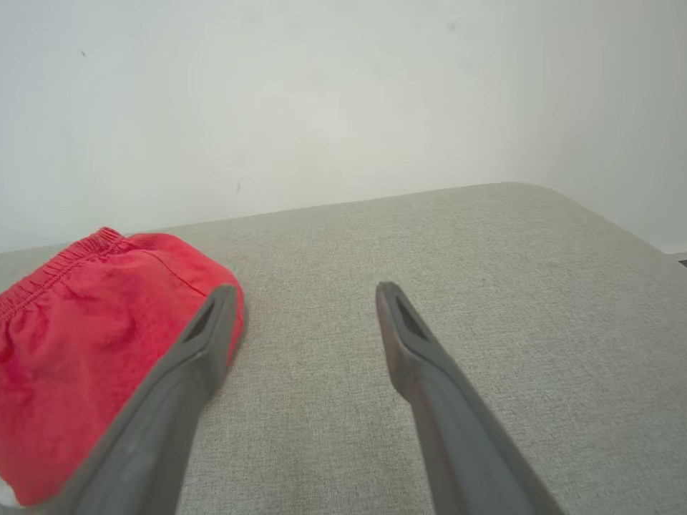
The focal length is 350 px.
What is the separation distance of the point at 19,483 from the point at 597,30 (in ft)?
2.817

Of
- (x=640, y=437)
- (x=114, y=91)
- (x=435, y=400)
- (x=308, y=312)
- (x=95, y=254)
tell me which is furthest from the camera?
(x=114, y=91)

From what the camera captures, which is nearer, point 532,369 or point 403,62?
point 532,369

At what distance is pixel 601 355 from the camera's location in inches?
9.28

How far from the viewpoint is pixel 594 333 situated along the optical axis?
9.92 inches

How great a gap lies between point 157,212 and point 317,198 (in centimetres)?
31.1

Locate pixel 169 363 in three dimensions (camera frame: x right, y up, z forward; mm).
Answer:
(-40, -25, 76)

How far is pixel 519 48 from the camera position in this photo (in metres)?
0.586

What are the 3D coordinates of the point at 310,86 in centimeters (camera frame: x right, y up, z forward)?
(-5.4, 27.8, 58.5)

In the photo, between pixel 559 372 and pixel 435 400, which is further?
pixel 559 372

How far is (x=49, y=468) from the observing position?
6.39 inches

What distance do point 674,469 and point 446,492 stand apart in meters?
0.201

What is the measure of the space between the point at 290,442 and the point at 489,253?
254 mm

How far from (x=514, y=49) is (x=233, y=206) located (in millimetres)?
538

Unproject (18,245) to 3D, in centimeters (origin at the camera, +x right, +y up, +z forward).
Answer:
(-66.8, 2.7, 65.8)

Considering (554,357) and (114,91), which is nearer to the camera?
(554,357)

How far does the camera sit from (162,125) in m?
0.588

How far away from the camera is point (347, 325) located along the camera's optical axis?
27.2 centimetres

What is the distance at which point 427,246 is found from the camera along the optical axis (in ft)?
1.196

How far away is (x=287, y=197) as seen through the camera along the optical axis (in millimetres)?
664

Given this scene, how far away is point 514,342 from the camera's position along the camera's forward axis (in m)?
0.250

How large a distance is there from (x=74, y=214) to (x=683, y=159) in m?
1.173

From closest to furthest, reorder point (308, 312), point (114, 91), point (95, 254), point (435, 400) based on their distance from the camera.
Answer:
point (435, 400) → point (95, 254) → point (308, 312) → point (114, 91)
